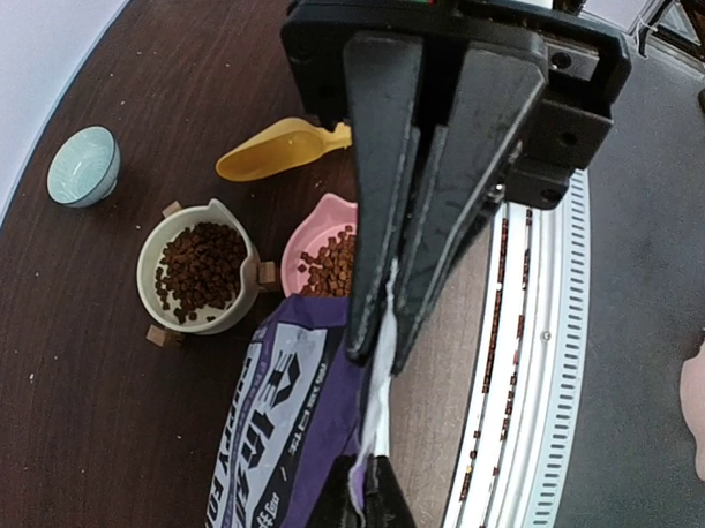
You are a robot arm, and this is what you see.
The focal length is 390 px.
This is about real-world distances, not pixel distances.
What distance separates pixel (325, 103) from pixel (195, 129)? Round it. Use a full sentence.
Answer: The actual distance between pixel (325, 103) and pixel (195, 129) is close to 41 centimeters.
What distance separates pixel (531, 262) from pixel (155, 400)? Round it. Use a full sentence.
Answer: The actual distance between pixel (531, 262) and pixel (155, 400) is close to 44 centimeters.
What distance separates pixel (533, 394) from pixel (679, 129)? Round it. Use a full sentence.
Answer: The actual distance between pixel (533, 394) and pixel (679, 129) is close to 52 centimeters.
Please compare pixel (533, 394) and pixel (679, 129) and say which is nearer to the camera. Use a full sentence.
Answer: In this photo, of pixel (533, 394) and pixel (679, 129), the one closer to the camera is pixel (533, 394).
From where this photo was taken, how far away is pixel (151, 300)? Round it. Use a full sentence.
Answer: From where the picture was taken, pixel (151, 300) is about 36 centimeters away.
